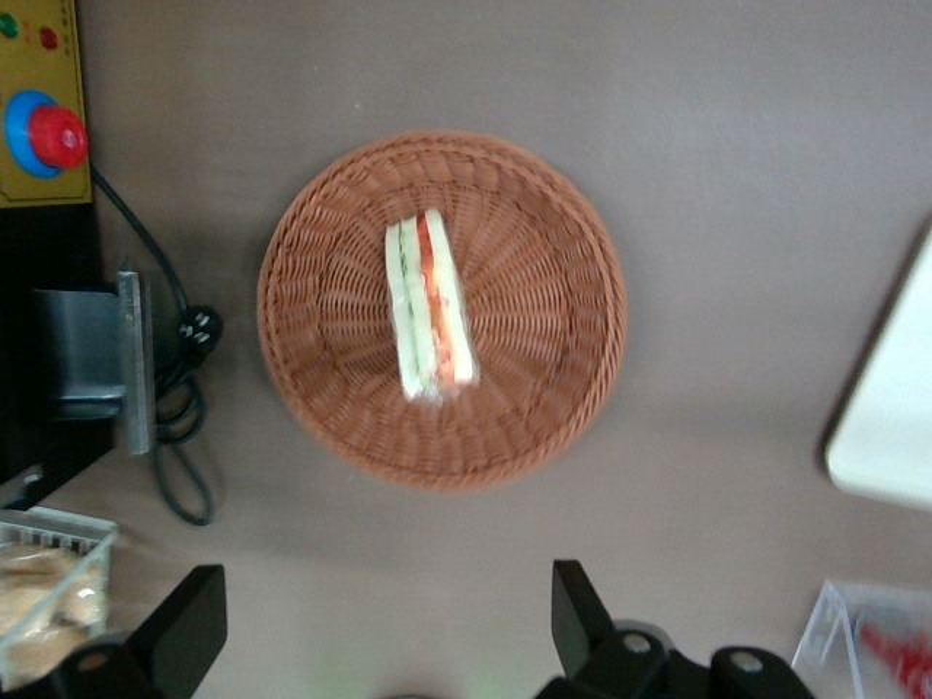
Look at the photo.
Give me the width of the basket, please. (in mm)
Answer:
293mm.
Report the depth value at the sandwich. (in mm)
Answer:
406mm.
